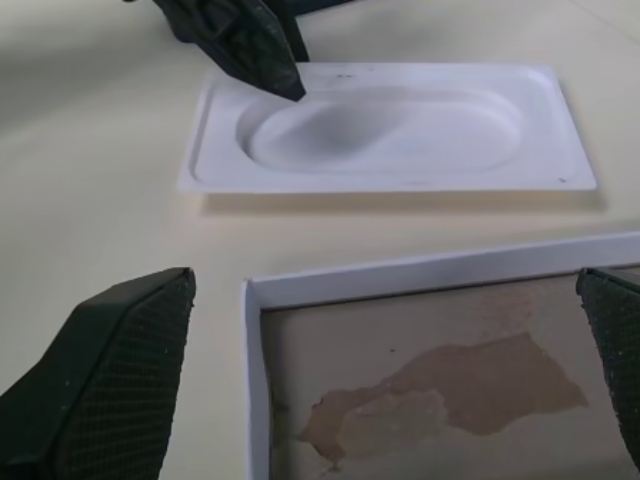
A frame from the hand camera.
How far off is the surface at 460,133 from whoever took this picture?
24.3 centimeters
The surface at 612,355 and the surface at 289,449: how much farther off is the second one?
7.5 centimeters
Checking: how far is the surface at 637,295 from my camera right now?
8.2 centimeters
What depth does the camera see the surface at 402,145 at?
24.1 centimeters
Give me the range from the camera to the surface at 426,385.
17.2 centimeters
Calculate the distance from the surface at 426,385 to the surface at 289,449.
4.6 centimeters
Give me the range from the camera to the surface at 343,227.
21.5 centimeters
What is the true 3D distance from the surface at 612,355 to the surface at 402,145?
16.4 centimeters
